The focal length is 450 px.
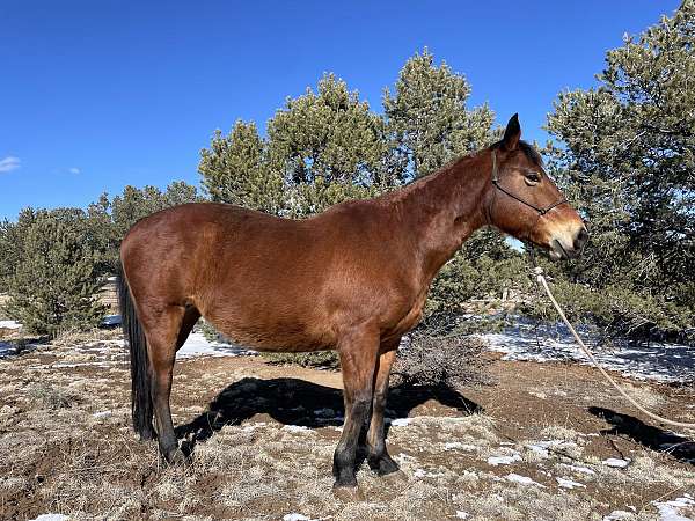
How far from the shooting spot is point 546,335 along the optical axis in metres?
12.6

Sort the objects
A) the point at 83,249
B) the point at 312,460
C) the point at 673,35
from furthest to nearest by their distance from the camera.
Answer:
the point at 83,249 > the point at 673,35 > the point at 312,460

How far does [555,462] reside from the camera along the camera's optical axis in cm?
422

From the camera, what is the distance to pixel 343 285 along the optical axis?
3.35 m

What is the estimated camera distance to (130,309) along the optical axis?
13.2ft

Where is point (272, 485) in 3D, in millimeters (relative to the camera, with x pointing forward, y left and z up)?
(3422, 568, -1712)

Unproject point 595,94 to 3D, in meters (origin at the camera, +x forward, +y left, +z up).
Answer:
(7.11, -3.92, 2.62)

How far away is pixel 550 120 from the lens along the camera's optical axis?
7410 millimetres

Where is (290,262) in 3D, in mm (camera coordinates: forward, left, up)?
(3422, 436, -13)

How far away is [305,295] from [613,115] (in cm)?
604

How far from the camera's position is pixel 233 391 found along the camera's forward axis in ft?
21.5

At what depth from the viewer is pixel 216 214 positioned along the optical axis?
3.70 meters

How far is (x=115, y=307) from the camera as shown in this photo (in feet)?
74.0

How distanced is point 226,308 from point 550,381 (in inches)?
261

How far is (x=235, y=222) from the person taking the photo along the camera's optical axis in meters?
3.65

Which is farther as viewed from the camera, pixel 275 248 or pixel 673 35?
pixel 673 35

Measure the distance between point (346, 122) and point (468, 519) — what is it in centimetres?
700

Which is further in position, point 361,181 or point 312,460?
point 361,181

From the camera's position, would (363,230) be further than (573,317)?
No

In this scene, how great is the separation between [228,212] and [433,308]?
185 inches

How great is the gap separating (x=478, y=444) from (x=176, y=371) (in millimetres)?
5932

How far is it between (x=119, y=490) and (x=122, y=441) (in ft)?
3.73

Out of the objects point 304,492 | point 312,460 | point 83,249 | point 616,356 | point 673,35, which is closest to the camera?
point 304,492
